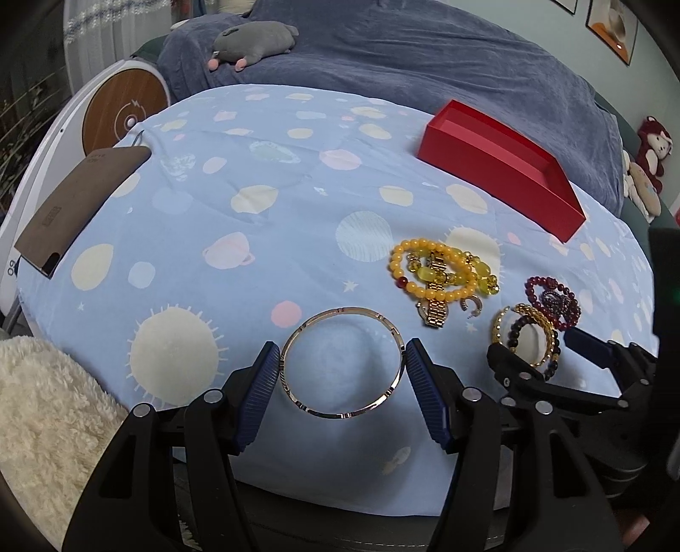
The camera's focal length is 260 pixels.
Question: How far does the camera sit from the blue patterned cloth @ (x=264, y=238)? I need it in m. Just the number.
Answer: 0.19

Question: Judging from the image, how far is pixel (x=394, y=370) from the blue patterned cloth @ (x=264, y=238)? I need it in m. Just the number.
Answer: 0.13

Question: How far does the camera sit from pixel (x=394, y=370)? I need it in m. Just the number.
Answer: 0.15

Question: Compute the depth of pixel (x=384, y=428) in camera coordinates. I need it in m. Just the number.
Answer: 0.13

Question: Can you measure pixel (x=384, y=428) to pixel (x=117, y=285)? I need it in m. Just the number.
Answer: 0.21

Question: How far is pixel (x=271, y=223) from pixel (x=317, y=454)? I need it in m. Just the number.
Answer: 0.17

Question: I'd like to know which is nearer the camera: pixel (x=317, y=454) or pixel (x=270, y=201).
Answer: pixel (x=317, y=454)

